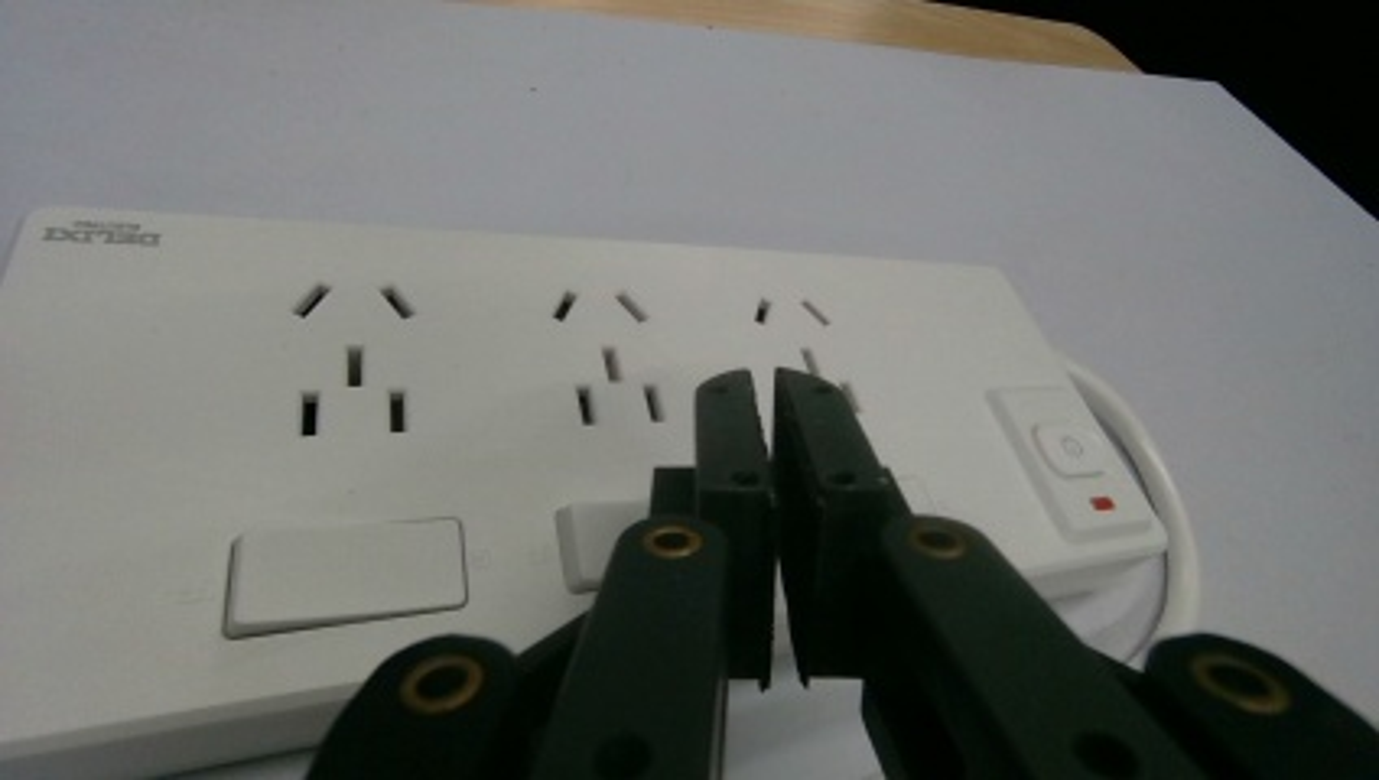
Answer: to be horizontally centred in the photo, the switch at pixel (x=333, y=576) moves right.
Considering only the image's vertical axis, the way the switch lies from the power strip is down.
Centring the power strip horizontally in the photo means moving it to the right.
